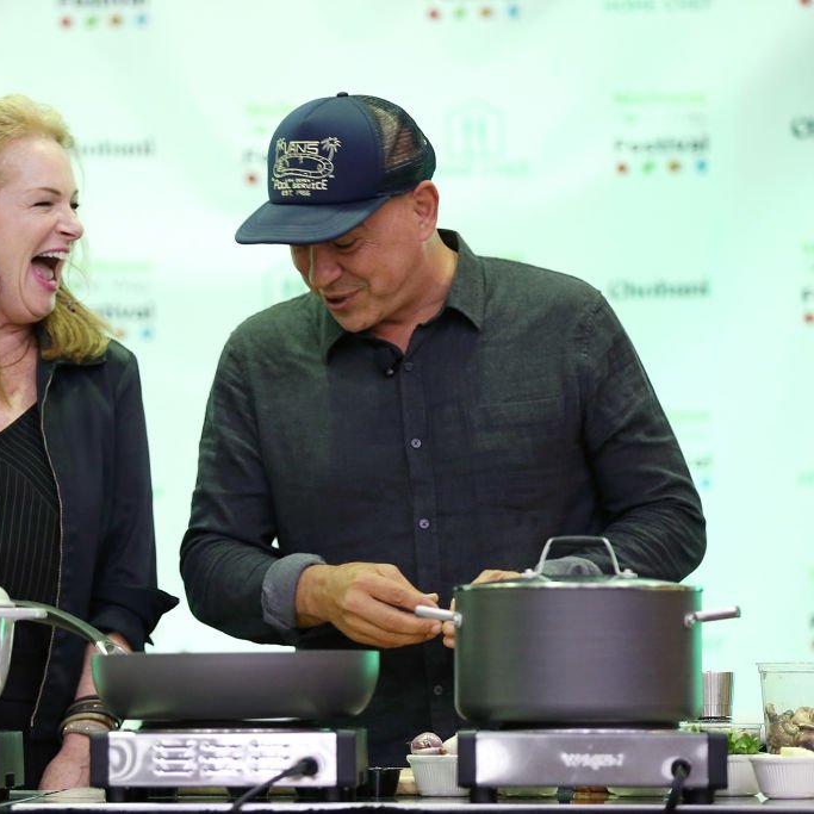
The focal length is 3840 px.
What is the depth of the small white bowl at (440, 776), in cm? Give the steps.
Edge pixels: (407, 756), (467, 793)
Physical size: about 8.0 cm
Size in the image = sqrt((467 - 407)^2 + (793 - 756)^2) = 70 px
Depth = focal length * physical size / size in the image = 3840 * 8.0 / 70 = 438.9 cm
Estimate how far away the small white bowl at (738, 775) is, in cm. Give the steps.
Edge pixels: (738, 754), (738, 796)
Physical size: about 4.8 cm
Size in the image = 796 - 754 = 42 px
Depth = focal length * physical size / size in the image = 3840 * 4.8 / 42 = 438.9 cm
